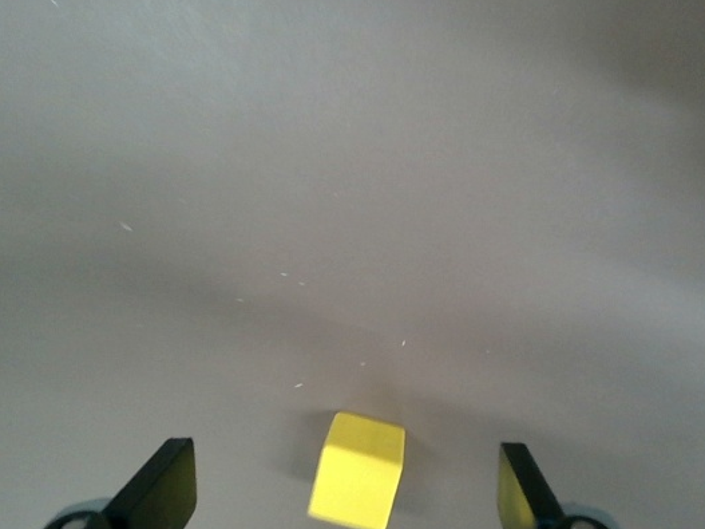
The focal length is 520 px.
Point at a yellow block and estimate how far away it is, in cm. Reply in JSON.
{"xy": [360, 468], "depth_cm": 31.0}
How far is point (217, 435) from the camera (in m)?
0.368
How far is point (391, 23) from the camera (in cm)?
31.0
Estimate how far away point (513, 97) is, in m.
0.312
